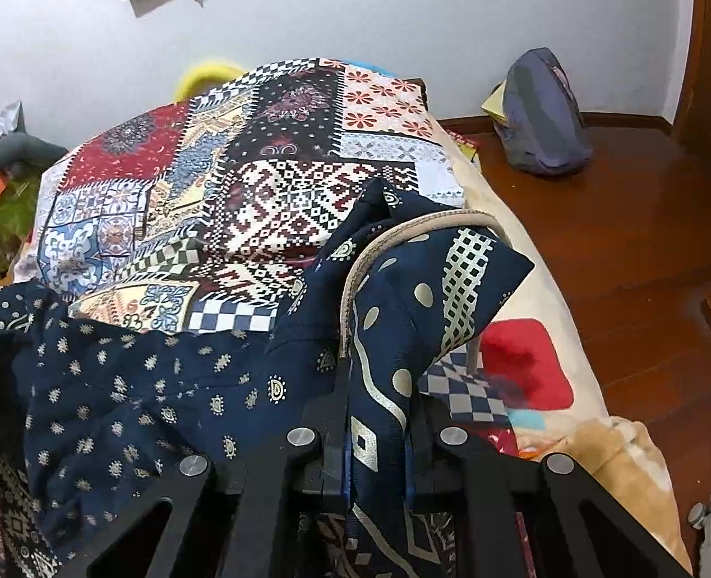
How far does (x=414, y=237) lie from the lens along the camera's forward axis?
4.42 inches

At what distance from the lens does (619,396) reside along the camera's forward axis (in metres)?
0.599

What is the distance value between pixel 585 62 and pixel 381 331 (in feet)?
5.182

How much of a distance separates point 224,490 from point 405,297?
0.071 metres

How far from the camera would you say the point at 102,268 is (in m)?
0.433

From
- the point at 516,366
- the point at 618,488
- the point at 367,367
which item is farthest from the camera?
the point at 516,366

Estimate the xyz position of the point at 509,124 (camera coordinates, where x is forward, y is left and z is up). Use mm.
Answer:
(1018, -530, 568)

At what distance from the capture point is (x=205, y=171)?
0.387 metres

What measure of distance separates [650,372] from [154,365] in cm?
95.5

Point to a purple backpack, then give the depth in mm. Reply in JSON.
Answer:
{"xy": [543, 115], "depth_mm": 930}

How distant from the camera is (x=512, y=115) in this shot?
3.256 ft

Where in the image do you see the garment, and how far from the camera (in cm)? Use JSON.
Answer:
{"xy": [156, 379], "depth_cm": 20.1}

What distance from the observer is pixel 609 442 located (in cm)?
17.5

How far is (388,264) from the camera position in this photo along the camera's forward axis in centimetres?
10.7

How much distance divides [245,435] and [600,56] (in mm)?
1669

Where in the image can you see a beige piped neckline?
[414, 228]

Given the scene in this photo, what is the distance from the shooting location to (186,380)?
0.197 meters

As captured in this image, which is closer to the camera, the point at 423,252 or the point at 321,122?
the point at 423,252

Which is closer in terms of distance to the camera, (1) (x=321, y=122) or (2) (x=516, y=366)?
(2) (x=516, y=366)

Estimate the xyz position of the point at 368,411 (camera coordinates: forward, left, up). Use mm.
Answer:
(84, -3, -31)
